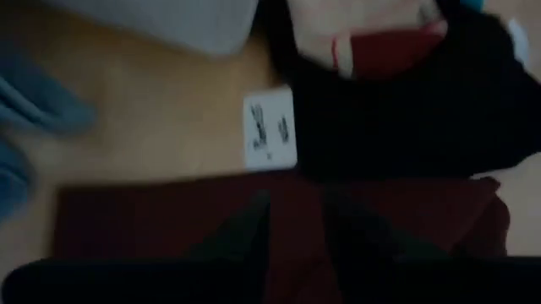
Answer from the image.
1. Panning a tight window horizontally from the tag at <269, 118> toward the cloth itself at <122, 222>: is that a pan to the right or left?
Left.
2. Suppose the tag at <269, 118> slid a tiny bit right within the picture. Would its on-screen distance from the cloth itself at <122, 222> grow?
Yes.
